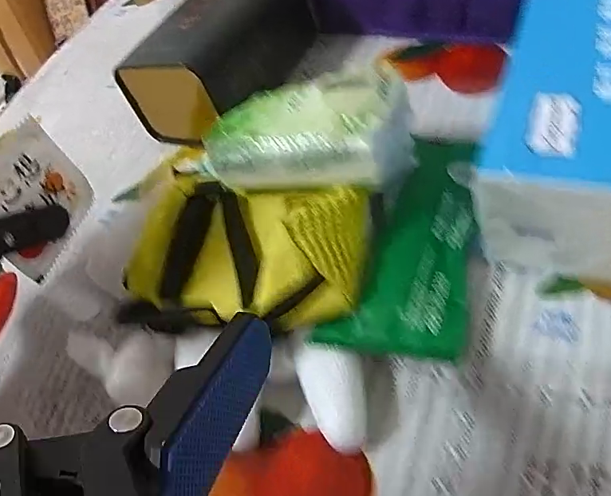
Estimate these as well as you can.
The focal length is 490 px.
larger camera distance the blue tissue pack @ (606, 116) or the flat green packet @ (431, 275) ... the flat green packet
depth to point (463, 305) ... 17 cm
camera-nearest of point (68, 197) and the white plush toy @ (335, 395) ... the white plush toy @ (335, 395)
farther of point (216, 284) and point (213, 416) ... point (216, 284)
